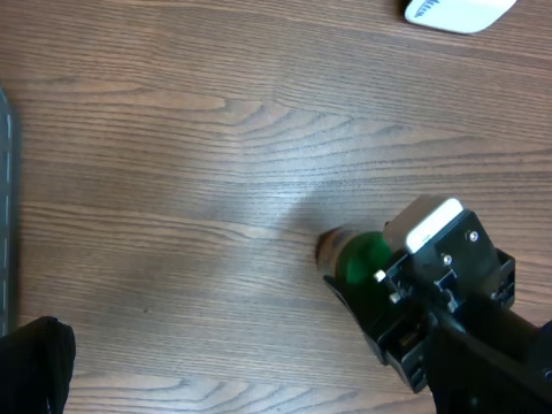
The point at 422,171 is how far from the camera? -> 40.4 centimeters from the camera.
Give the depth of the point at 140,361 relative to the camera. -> 36.1 centimeters or so.
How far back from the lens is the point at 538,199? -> Close to 42.8 centimeters.
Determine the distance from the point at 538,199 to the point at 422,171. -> I get 13.8 centimeters.
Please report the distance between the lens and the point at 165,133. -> Around 35.9 centimeters.
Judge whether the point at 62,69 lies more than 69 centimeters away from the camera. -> no
